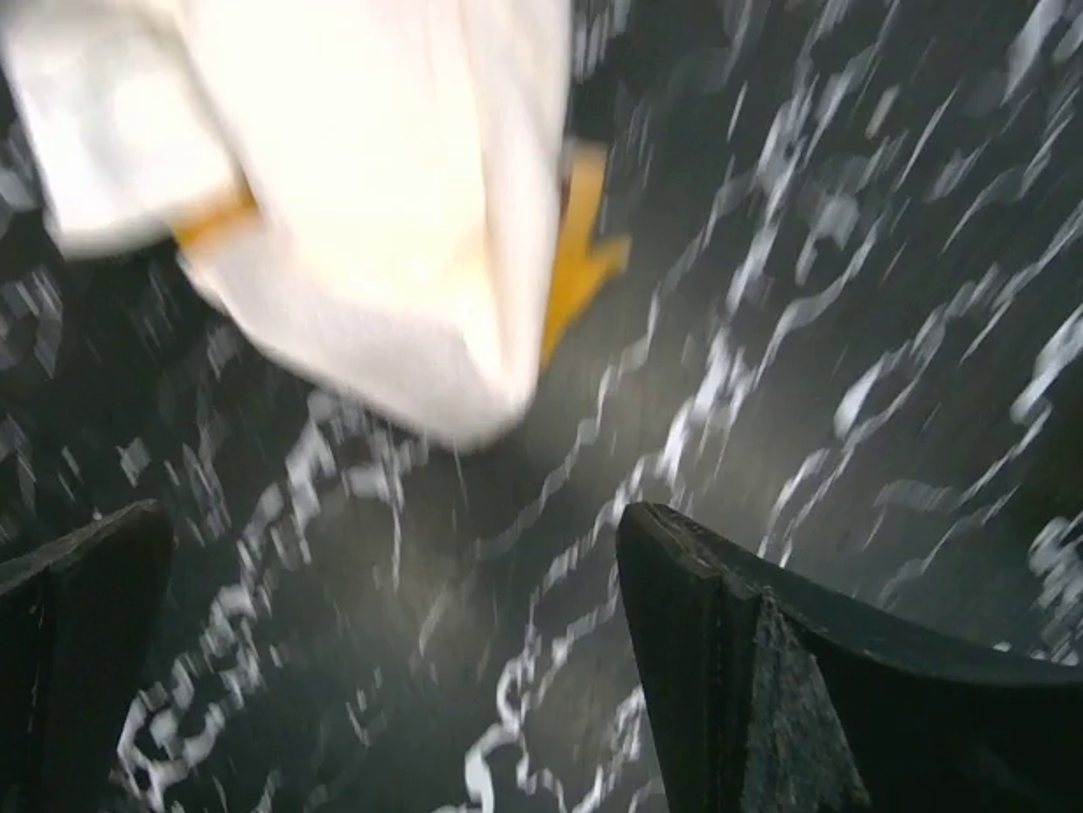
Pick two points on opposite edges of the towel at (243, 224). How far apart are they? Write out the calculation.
Physical size ≈ 23.5 cm
Edge pixels: (50, 224), (590, 224)
Size in pixels = 590 − 50 = 540 px
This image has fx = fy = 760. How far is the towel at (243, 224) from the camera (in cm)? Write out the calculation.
Depth = focal length × physical size / size in pixels = 760 × 23.5 / 540 = 33.1 cm
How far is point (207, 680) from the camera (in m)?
0.358
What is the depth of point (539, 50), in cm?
31.3
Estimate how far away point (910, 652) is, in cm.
7.2
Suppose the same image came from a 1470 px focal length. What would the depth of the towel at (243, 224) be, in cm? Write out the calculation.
Depth = focal length × physical size / size in pixels = 1470 × 23.5 / 540 = 64.0 cm
